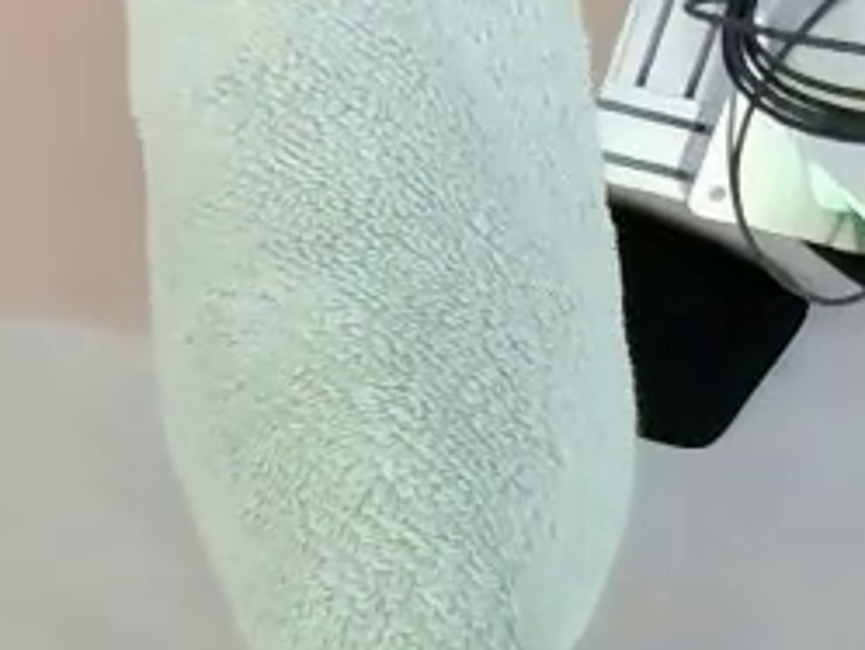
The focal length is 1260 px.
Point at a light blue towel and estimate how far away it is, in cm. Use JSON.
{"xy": [383, 283], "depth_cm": 14.0}
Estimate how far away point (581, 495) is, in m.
0.145
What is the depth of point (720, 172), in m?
0.686
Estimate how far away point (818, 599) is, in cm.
199.0
